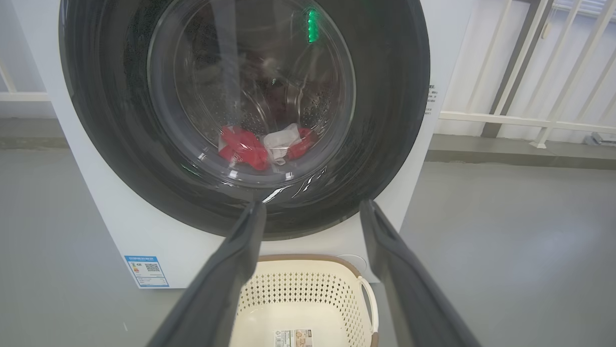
Compute the depth of the surface at column 229, row 72 in camera coordinates. Roughly is fine. -> 43 cm
Give the 3D distance separating the surface at column 353, row 157 and the surface at column 221, row 107. Roughly is fine. -> 27 cm
The surface at column 274, row 137 vs the surface at column 353, row 157: is the first one nearer the camera? -> no
What's the distance from my viewpoint to the surface at column 479, row 51? Roughly is fine. -> 126 cm
